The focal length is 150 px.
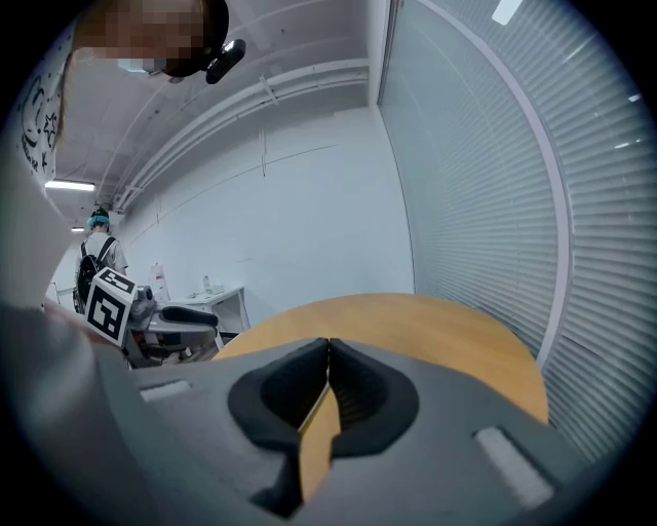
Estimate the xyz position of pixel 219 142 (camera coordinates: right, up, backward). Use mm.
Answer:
(-1696, 1829, -1722)

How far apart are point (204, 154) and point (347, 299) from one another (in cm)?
298.3

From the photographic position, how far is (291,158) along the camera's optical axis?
161.2 cm

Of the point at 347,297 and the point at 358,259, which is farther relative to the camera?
the point at 358,259

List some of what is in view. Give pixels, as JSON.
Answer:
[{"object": "person", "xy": [100, 253]}]

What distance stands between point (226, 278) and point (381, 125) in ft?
8.51

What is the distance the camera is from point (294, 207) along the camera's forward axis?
166.0 centimetres

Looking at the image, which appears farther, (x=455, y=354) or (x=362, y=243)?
(x=362, y=243)

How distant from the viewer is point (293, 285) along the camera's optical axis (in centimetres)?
174.4

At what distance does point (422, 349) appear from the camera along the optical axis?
0.36m

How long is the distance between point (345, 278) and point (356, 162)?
1286 mm

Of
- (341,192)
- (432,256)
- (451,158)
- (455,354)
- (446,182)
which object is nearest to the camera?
(455,354)

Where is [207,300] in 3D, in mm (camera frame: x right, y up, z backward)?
(-1226, -393, -1301)

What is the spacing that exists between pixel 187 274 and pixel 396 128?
10.831 ft

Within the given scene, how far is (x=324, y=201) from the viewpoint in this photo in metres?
1.61

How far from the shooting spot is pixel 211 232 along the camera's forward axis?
1847 mm

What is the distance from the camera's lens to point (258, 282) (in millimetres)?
1805

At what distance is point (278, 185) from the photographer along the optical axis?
1.66 metres
